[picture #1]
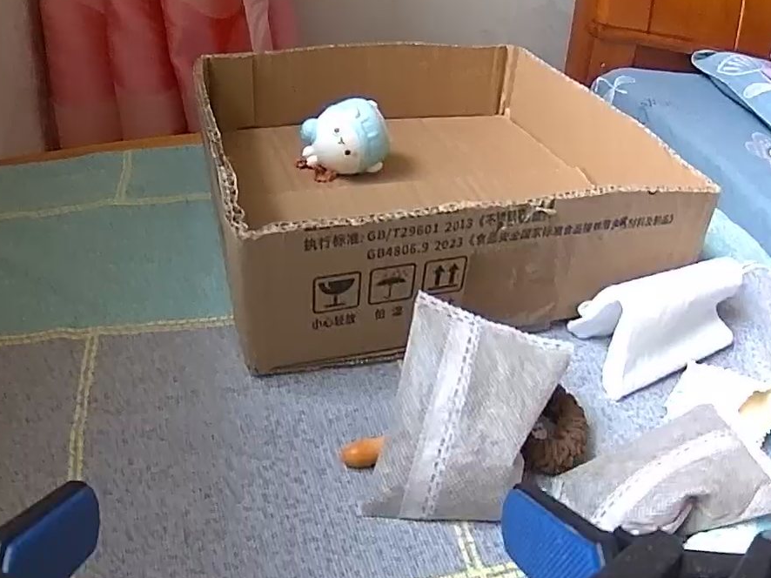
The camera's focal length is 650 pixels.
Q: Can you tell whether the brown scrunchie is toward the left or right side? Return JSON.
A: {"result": "right"}
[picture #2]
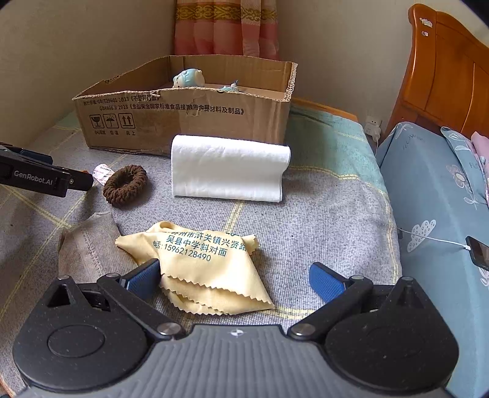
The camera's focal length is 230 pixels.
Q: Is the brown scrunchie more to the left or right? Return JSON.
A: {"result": "left"}
